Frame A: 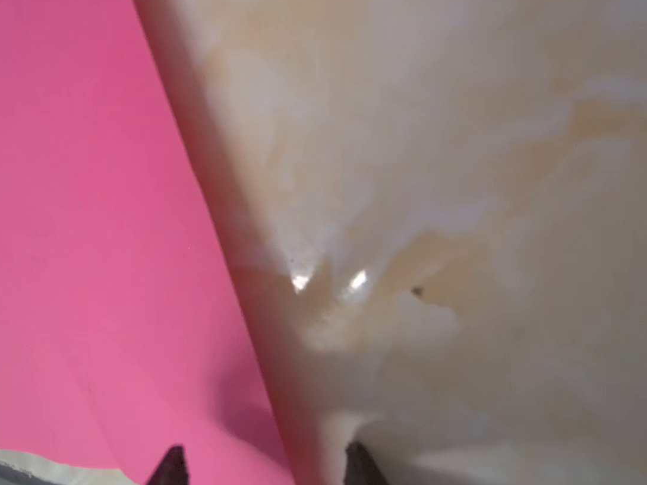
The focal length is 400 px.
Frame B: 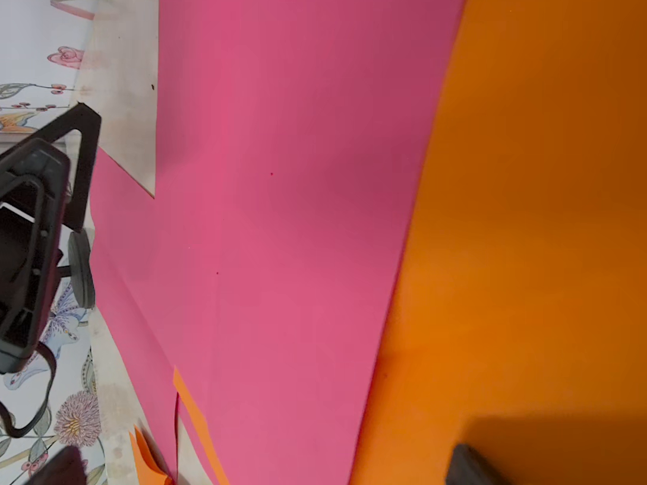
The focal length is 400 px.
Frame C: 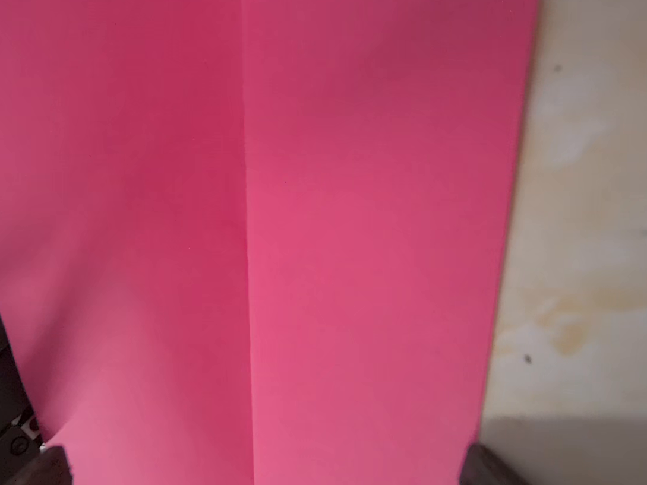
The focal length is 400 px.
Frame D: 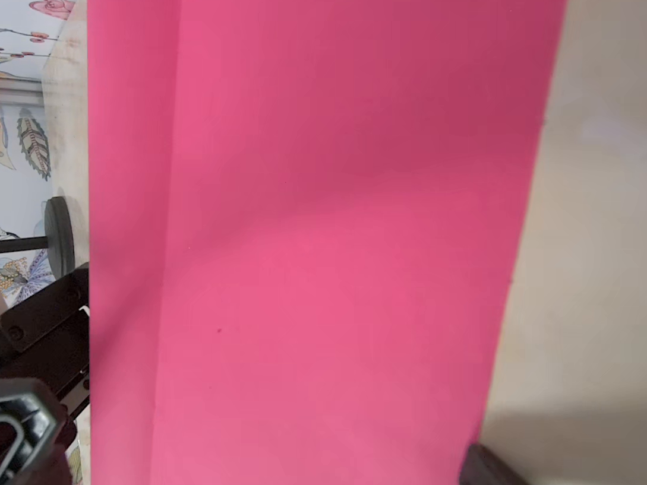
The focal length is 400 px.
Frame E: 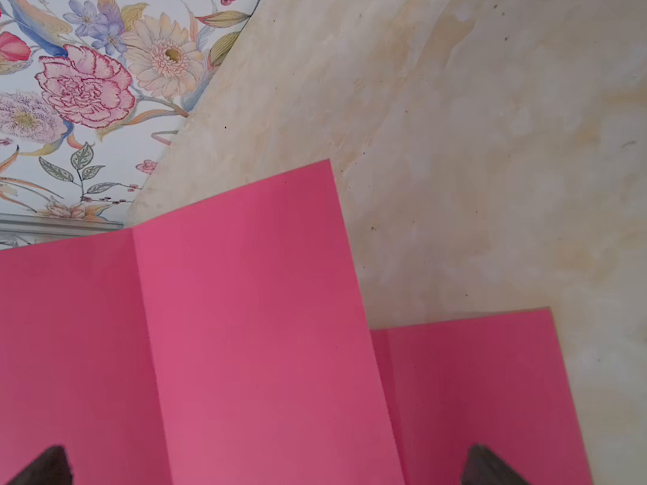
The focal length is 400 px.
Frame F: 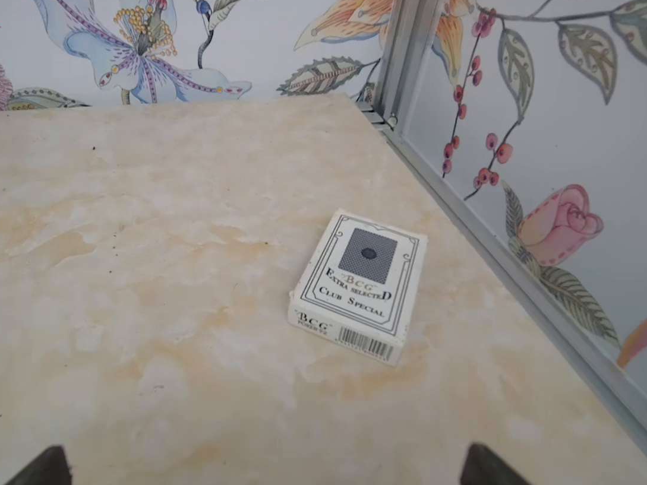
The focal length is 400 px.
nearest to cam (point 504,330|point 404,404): Point 404,404
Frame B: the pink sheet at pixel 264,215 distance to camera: 15.1 centimetres
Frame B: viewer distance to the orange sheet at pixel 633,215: 7.1 centimetres
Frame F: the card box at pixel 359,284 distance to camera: 24.4 centimetres
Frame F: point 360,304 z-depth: 23.3 centimetres
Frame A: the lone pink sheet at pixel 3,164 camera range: 10.0 centimetres
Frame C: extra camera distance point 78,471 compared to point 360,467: 4.2 centimetres
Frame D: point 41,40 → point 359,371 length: 51.7 centimetres
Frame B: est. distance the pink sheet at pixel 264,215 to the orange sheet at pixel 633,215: 10.7 centimetres
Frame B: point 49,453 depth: 60.6 centimetres
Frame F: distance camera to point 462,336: 25.2 centimetres
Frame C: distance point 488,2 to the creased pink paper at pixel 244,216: 9.5 centimetres
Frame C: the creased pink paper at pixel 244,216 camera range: 14.7 centimetres
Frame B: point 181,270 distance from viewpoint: 23.1 centimetres
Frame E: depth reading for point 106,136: 62.1 centimetres
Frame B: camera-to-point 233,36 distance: 15.5 centimetres
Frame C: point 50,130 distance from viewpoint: 12.3 centimetres
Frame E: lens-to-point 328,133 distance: 36.4 centimetres
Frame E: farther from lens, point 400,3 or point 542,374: Point 400,3
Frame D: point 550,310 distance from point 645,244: 1.9 centimetres
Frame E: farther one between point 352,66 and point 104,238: Point 352,66
